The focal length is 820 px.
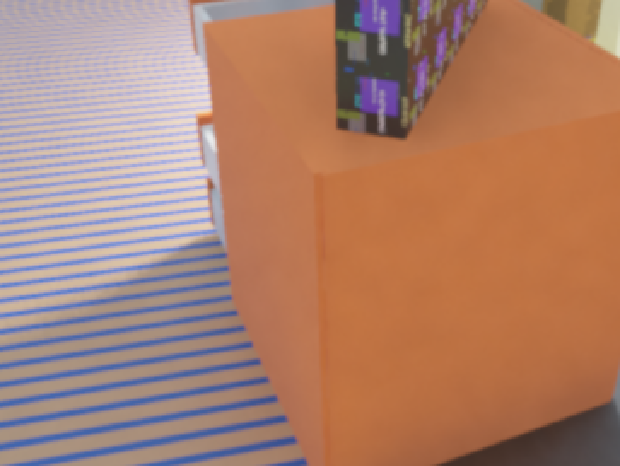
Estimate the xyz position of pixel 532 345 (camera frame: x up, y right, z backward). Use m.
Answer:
(-0.102, 0.201, -0.738)

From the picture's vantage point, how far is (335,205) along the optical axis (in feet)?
1.879

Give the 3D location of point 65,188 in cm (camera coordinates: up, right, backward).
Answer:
(6.5, -35.1, -121.5)

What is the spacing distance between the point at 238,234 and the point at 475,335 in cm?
28.3

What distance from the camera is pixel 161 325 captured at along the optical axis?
96.3cm

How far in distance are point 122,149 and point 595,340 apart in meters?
0.812

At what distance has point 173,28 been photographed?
1727 millimetres

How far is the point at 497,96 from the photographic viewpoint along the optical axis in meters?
0.647

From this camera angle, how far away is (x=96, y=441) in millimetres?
828

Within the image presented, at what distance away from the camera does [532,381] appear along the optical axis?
30.18 inches

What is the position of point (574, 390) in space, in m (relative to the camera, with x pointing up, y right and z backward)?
(-0.155, 0.260, -0.800)

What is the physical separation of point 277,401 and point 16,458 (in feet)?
0.826

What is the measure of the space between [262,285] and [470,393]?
0.222 metres

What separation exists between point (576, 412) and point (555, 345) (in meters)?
0.113

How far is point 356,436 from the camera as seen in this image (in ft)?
2.346

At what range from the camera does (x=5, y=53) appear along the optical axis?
64.31 inches

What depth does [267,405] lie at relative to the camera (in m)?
0.855
